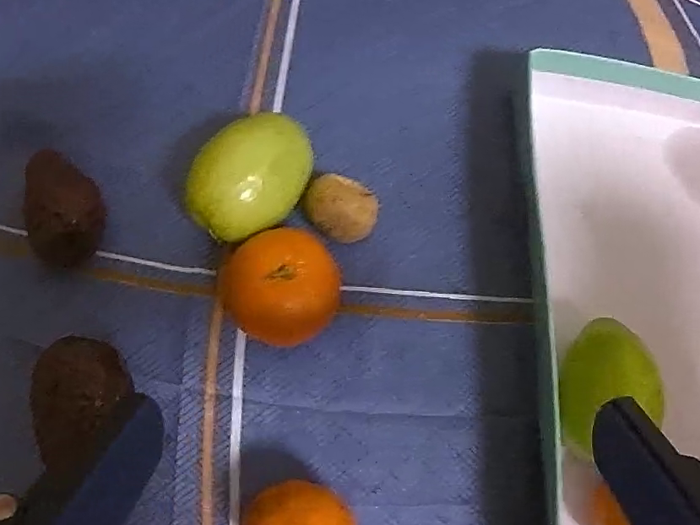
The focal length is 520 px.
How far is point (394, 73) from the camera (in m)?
0.223
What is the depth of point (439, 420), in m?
0.173
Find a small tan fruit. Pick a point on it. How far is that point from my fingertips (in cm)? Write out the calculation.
Where the fingertips would meet: pixel (371, 379), depth ≈ 13.1 cm
Small tan fruit: pixel (339, 204), depth ≈ 18.1 cm
Forward = object depth - fingertip depth = 18.1 - 13.1 = 5.0 cm
Right of the fingertips ≈ -1.1 cm
Down from the fingertips ≈ -4.9 cm
Distance = √(forward² + right² + down²) = √(5.0² + (-1.1)² + (-4.9)²) = 7.1 cm
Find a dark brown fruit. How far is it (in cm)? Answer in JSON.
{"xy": [62, 204], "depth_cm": 16.3}
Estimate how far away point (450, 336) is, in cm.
18.5
